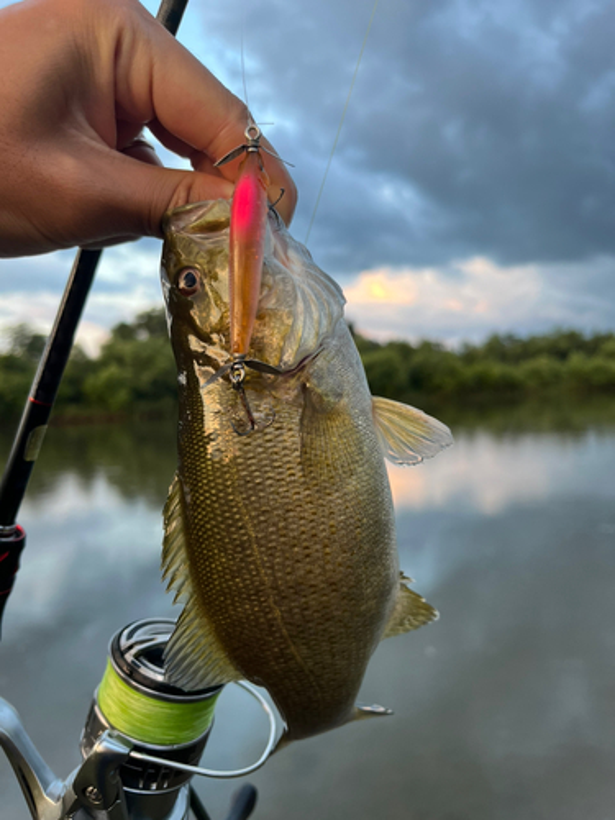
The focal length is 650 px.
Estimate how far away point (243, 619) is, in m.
0.27
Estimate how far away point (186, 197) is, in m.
0.27
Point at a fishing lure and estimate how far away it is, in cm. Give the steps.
Location: (245, 261)
Opposite edges: (241, 432), (251, 120)
Size in pixels = √((251 - 241)² + (432 - 120)²) = 312 px
True size ≈ 10.8 cm
Distance from the camera = focal length · true size / size in pixels = 650 · 10.8 / 312 = 22.5 cm
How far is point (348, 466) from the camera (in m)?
0.28
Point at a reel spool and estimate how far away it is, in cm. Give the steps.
Location: (156, 714)
Opposite edges: (112, 638), (207, 776)
Size in pixels = √((207 - 112)² + (776 - 638)²) = 168 px
True size ≈ 7.4 cm
Distance from the camera = focal length · true size / size in pixels = 650 · 7.4 / 168 = 28.6 cm
